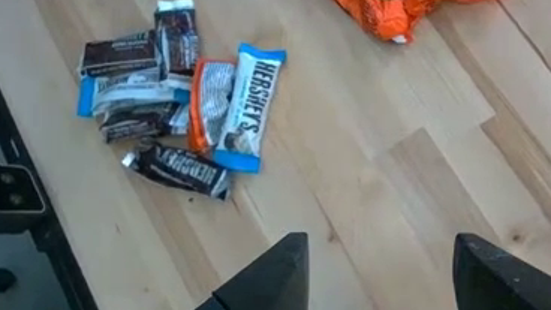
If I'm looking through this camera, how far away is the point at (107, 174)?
398 millimeters
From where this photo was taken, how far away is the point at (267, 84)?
351 millimeters
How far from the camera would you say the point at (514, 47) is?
305 millimeters
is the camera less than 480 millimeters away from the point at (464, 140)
yep
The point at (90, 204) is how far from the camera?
398 millimeters
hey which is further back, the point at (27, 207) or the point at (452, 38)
the point at (27, 207)
